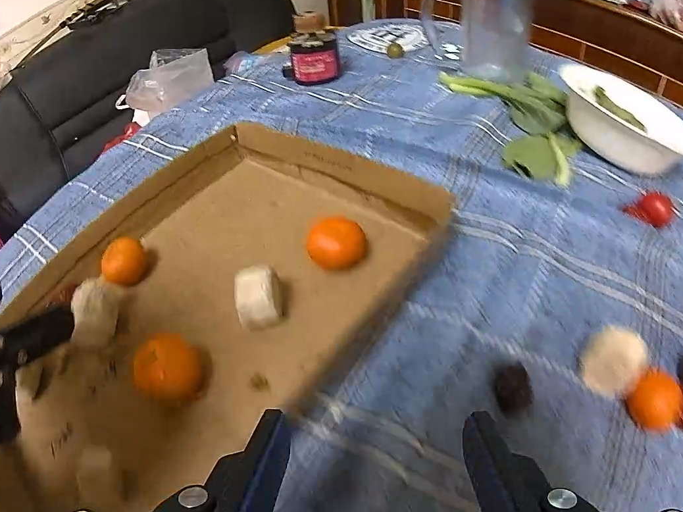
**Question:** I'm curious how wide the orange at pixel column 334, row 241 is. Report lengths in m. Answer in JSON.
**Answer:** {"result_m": 0.034}

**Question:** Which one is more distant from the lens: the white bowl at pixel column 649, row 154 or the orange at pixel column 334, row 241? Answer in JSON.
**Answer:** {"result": "white bowl"}

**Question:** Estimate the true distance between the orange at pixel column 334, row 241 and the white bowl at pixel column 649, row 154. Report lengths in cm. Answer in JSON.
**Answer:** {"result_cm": 27.5}

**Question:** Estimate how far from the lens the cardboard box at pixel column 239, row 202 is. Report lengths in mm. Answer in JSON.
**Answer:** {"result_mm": 285}

